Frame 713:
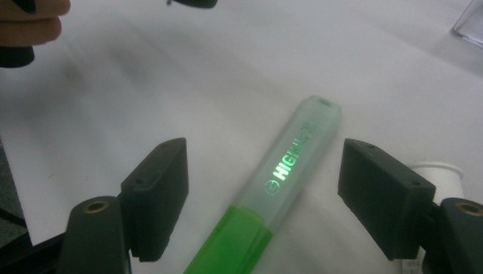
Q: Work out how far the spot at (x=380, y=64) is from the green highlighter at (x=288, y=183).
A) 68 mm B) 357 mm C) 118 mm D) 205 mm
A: C)
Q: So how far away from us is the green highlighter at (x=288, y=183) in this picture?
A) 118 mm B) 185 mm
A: A)
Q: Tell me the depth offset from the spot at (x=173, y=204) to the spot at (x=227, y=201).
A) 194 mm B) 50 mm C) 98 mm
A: B)
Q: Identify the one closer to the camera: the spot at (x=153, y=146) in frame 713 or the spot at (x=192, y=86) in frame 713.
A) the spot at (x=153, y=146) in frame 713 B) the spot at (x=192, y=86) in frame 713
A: A)
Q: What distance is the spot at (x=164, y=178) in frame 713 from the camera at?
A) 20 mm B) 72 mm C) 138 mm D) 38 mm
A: B)
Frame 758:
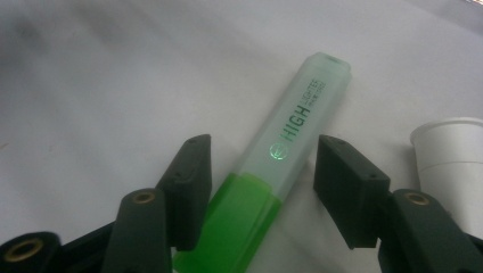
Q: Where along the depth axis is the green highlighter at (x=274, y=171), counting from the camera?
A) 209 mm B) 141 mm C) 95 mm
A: C)
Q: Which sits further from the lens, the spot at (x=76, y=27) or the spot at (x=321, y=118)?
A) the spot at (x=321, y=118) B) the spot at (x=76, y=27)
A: B)
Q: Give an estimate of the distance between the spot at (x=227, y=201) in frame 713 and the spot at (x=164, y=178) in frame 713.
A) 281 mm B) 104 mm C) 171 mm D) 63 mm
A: D)
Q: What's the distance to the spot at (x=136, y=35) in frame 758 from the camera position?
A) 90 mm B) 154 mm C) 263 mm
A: B)
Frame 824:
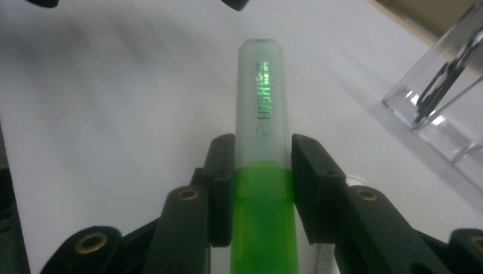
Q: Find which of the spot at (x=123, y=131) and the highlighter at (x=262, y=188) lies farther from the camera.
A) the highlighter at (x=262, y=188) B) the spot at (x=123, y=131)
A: B)
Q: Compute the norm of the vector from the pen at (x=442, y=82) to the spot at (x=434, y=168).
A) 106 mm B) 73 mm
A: B)
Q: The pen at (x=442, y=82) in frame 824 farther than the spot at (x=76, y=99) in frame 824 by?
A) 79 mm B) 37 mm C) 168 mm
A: B)
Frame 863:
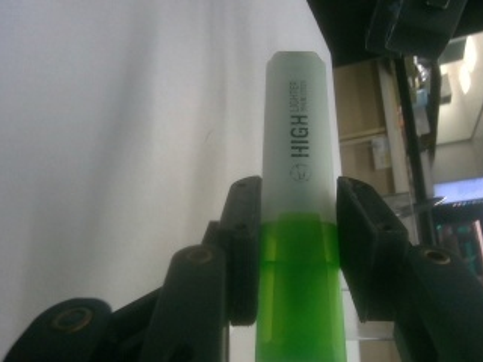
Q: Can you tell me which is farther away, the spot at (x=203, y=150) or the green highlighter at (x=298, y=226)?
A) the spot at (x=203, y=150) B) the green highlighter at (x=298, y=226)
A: A)
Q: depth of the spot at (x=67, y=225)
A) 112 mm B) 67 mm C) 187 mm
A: A)
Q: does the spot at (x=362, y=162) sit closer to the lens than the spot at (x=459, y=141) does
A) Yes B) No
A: A)
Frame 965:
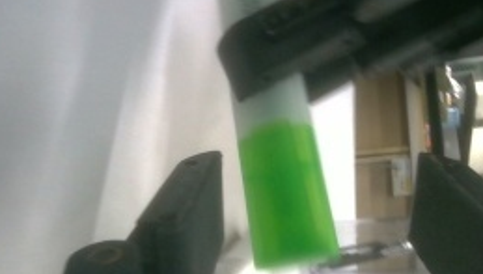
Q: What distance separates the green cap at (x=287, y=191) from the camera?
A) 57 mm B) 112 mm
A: B)
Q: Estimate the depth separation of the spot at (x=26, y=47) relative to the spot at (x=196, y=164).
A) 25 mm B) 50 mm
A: A)
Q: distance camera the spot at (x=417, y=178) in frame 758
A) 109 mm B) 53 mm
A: A)
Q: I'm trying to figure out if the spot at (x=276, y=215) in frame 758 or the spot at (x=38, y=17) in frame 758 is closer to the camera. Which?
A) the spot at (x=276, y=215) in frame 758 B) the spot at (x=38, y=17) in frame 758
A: A)
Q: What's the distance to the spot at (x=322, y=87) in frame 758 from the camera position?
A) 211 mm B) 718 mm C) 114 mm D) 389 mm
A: C)
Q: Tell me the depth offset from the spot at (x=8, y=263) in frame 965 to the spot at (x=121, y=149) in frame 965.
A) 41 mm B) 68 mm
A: A)
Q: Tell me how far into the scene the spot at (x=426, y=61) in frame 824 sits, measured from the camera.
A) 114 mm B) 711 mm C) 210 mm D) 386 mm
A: C)
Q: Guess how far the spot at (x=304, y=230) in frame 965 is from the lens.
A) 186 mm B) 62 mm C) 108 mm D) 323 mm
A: C)
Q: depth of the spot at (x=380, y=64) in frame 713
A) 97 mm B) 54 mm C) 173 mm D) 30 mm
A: C)
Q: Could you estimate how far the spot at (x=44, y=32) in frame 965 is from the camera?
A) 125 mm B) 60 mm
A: A)
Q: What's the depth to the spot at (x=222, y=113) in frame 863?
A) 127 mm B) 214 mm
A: B)
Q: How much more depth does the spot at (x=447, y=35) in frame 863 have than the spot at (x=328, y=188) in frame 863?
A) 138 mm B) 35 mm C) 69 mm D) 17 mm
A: B)
